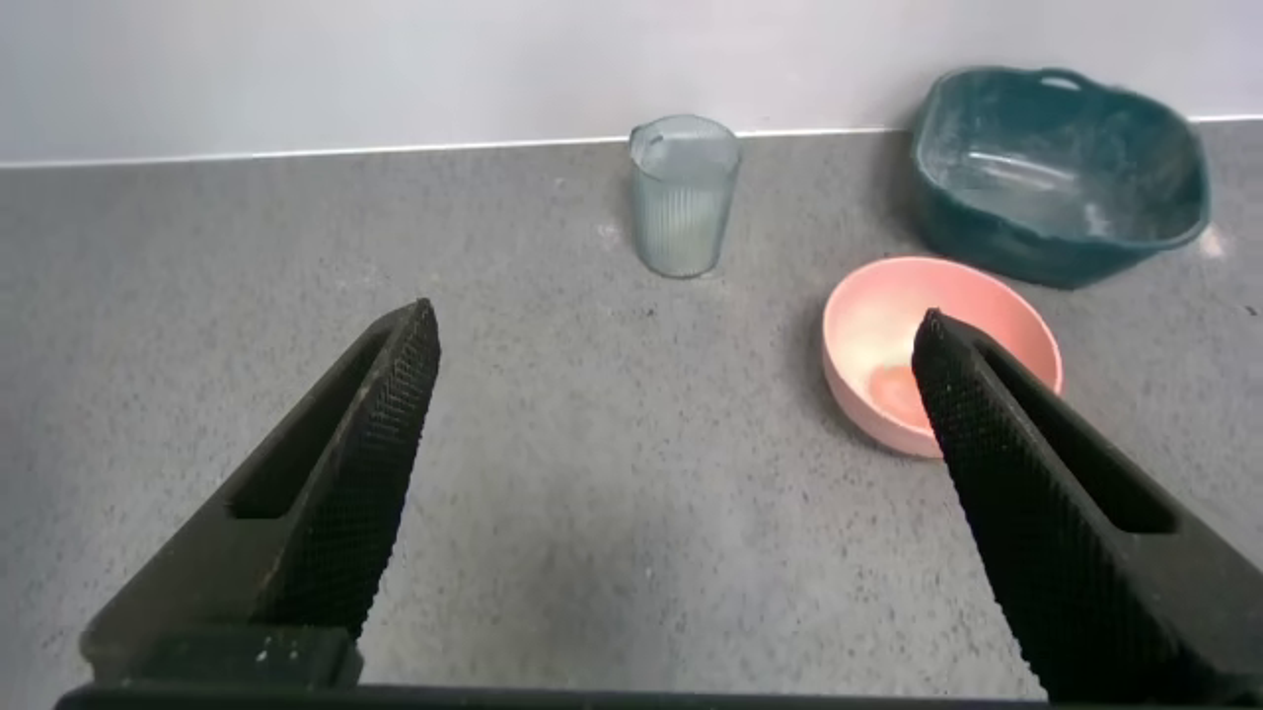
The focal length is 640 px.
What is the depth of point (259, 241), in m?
0.594
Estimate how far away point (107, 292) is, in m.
0.563
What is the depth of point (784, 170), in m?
0.624
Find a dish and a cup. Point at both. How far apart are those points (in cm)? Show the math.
Dish: pixel (1165, 188), depth: about 50.8 cm
Cup: pixel (683, 194), depth: about 46.5 cm
Difference across the image: about 39.3 cm
Depth difference = 50.8 - 46.5 = 4.3 cm
Distance = sqrt(difference across the image^2 + depth difference^2) = sqrt(39.3^2 + 4.3^2) = 39.5 cm
